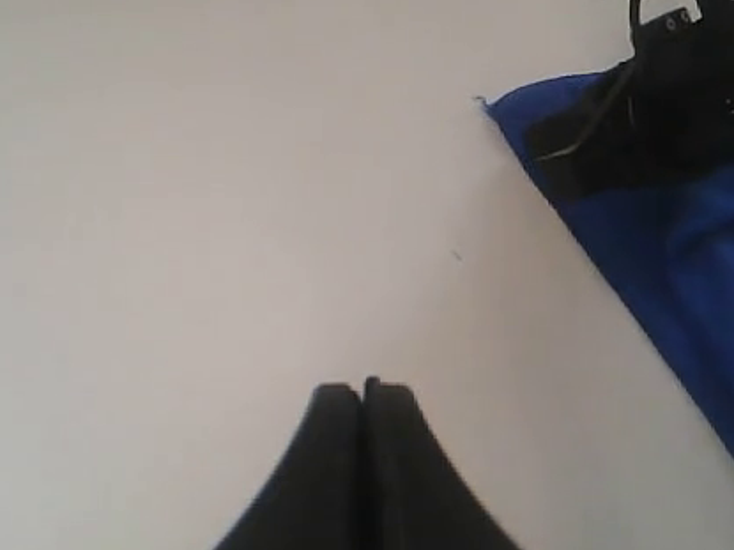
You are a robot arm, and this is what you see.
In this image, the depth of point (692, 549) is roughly 12.7 in.
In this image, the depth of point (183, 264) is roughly 16.5 in.
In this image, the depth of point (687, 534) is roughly 12.9 in.
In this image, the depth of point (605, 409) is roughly 14.2 in.
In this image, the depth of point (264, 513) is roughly 3.3 in.
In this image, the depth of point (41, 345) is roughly 15.3 in.
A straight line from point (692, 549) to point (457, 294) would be 5.5 in long.
